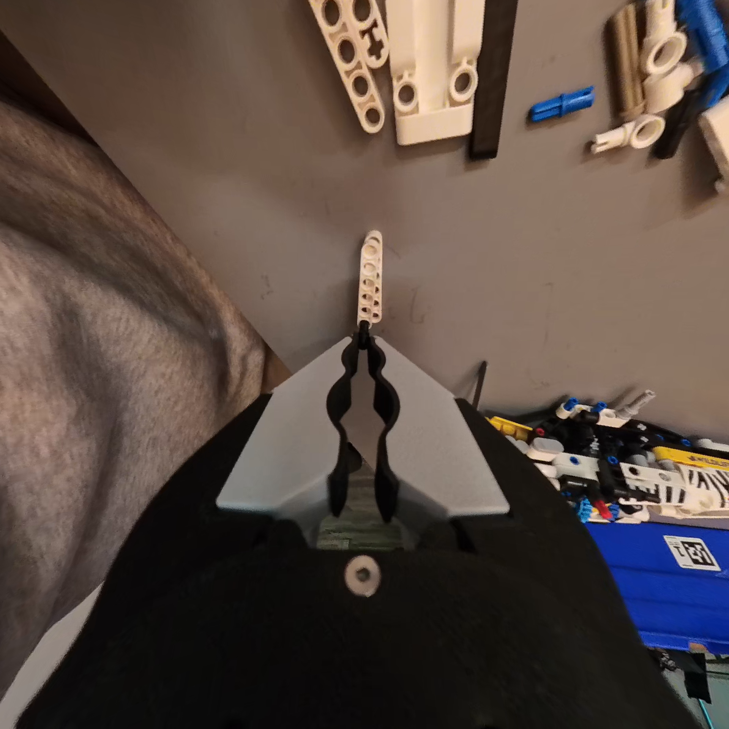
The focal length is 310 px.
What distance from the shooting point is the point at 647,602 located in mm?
293

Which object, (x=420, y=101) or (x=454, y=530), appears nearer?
(x=454, y=530)

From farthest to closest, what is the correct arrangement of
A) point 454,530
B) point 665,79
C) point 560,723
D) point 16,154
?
point 16,154 → point 665,79 → point 454,530 → point 560,723

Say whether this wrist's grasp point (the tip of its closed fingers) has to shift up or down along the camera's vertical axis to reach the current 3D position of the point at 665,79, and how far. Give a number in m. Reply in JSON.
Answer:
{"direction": "up", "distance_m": 0.062}

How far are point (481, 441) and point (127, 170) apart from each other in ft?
0.526

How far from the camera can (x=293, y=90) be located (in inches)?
3.81

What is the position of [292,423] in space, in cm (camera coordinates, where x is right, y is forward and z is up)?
(-2.0, 8.4, -1.6)

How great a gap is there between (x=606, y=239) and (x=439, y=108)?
0.084m

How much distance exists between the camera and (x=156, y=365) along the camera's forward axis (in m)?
0.182

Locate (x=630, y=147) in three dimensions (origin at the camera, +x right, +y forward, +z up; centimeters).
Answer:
(8.6, 10.0, 7.0)

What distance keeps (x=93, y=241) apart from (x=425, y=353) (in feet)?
0.605

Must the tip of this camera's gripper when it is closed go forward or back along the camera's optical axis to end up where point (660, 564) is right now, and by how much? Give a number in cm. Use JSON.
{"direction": "forward", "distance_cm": 16.4}

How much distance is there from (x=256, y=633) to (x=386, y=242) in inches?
5.08

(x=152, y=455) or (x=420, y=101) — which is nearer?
(x=420, y=101)

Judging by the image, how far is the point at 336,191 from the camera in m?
0.118

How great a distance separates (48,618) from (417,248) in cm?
25.1

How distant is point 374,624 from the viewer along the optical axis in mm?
45

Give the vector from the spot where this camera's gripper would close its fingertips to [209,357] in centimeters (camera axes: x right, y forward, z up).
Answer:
(-11.0, 6.4, -0.9)

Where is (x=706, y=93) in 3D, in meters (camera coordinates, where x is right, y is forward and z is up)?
(0.095, 0.085, 0.075)

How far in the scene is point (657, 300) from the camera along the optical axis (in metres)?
0.140

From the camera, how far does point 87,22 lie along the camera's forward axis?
89mm

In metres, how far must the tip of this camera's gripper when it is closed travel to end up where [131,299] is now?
0.122

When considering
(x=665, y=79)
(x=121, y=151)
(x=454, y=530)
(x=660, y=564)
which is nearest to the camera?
(x=454, y=530)

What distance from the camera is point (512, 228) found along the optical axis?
12.2 centimetres

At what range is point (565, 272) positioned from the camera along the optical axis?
0.440 feet

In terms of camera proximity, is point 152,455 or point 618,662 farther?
point 152,455

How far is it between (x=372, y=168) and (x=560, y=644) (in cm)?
13.2
